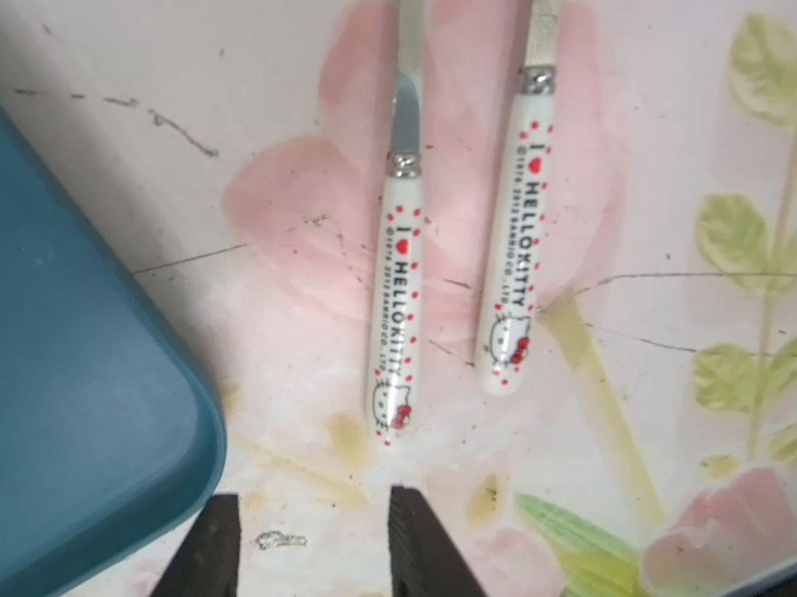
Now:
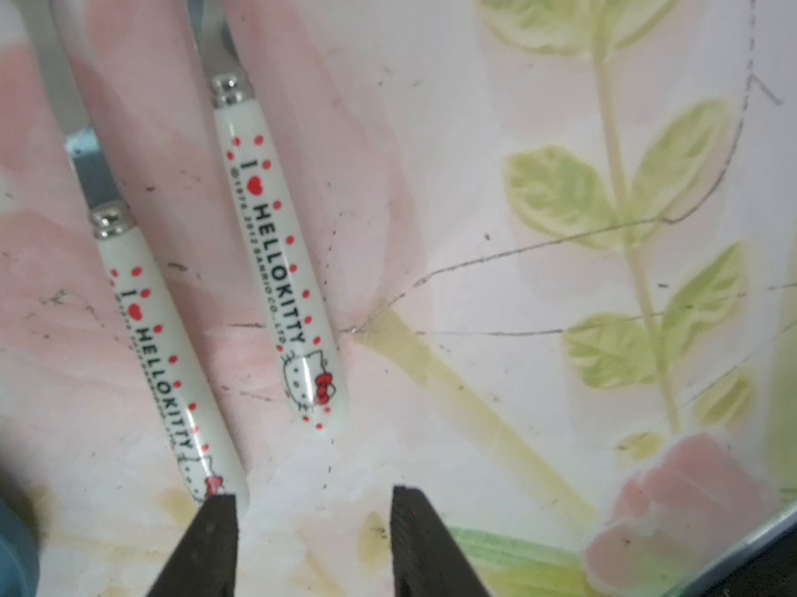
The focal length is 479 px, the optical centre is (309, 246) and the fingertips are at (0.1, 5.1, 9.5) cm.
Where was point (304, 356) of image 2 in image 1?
[517, 318]
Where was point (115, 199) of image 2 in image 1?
[415, 148]
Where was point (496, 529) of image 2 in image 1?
[584, 513]
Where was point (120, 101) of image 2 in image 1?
[435, 68]
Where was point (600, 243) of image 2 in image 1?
[748, 284]
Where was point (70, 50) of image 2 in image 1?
[417, 16]
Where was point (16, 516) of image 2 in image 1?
[220, 404]
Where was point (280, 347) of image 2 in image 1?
[499, 306]
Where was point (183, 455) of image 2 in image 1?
[387, 381]
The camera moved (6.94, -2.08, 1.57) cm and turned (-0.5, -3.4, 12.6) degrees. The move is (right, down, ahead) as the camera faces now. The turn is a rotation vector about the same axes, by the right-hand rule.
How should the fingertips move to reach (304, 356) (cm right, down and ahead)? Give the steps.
Match in image 1: (517, 318)
Lens distortion: small
Corrected for the turn = (517, 318) rotated by (0.5, 3.4, -12.6) degrees = (562, 264)
Shift in x = 562 - 304 = 258 px
Pixels from centre = 562 - 309 = 253 px
Depth = (focal length · move right - pixels from centre · move ahead) / shift = (479 · 6.94 - 253 · 1.57) / 258 = (3324.26 - 397.21) / 258 = 2927.05 / 258 = 11.3 cm
Right of the camera ≈ -0.1 cm
Down from the camera ≈ 2.4 cm
Offset = (right, down, depth) - fingertips = (-0.1, 2.4, 11.3) - (0.1, 5.1, 9.5) = (-0.2, -2.7, 1.8) cm
Between the fingers? no
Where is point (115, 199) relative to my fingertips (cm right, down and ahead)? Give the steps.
Match in image 1: (415, 148)
Lens distortion: small
Corrected for the turn = (415, 148) rotated by (0.5, 3.4, -12.6) degrees = (420, 118)
Shift in x = 420 - 115 = 305 px
Pixels from centre = 420 - 309 = 111 px
Depth = (focal length · move right - pixels from centre · move ahead) / shift = (479 · 6.94 - 111 · 1.57) / 305 = (3324.26 - 174.27) / 305 = 3149.99 / 305 = 10.3 cm
Right of the camera = (x - centre x) · depth / focal length = (115 - 309) · 10.3 / 479 = -4.2 cm
Down from the camera = (y - centre y) · depth / focal length = (199 - 246) · 10.3 / 479 = -1.0 cm
Offset = (right, down, depth) - fingertips = (-4.2, -1.0, 10.3) - (0.1, 5.1, 9.5) = (-4.3, -6.1, 0.8) cm
Between the fingers? no
